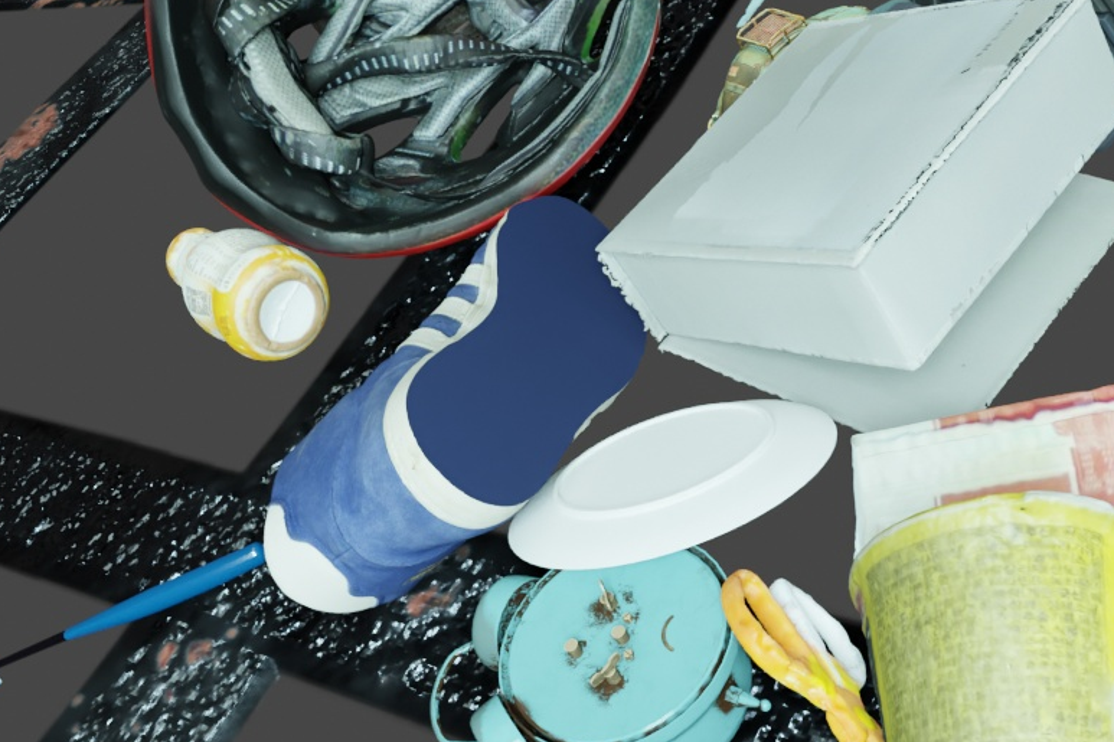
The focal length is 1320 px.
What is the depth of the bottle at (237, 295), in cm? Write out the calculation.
Opposite edges: (170, 277), (325, 277)
True span across the view ≈ 8.4 cm
Span in pixels = 325 - 170 = 155 px
Depth = focal length * true span / span in pixels = 1320 * 8.4 / 155 = 71.5 cm
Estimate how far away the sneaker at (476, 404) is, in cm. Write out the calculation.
Opposite edges: (607, 230), (281, 590)
True span across the view ≈ 21.4 cm
Span in pixels = sqrt((607 - 281)^2 + (590 - 230)^2) = 486 px
Depth = focal length * true span / span in pixels = 1320 * 21.4 / 486 = 58.1 cm
